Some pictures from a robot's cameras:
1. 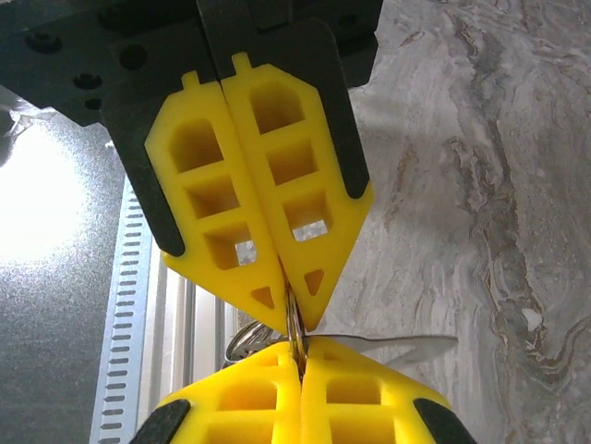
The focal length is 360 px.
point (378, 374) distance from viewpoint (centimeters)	7.2
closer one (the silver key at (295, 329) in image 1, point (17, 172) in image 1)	silver key at (295, 329) in image 1
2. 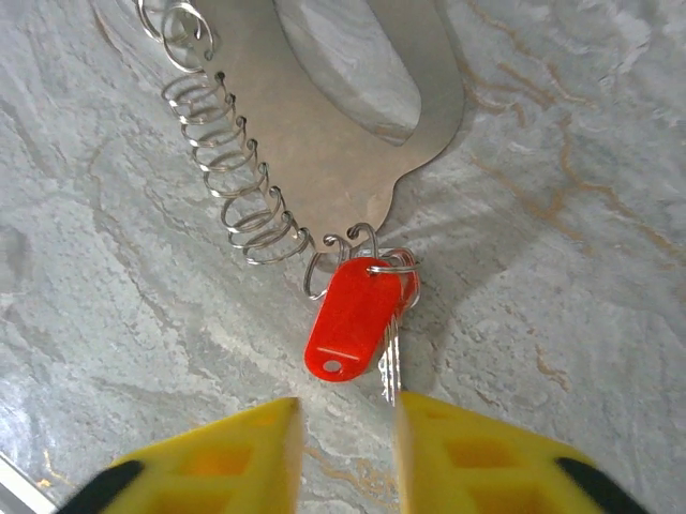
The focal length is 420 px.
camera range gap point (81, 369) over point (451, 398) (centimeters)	3.3
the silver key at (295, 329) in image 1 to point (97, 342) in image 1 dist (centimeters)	33.6
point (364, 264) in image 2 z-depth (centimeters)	12.5
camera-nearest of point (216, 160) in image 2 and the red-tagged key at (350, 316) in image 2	red-tagged key at (350, 316) in image 2
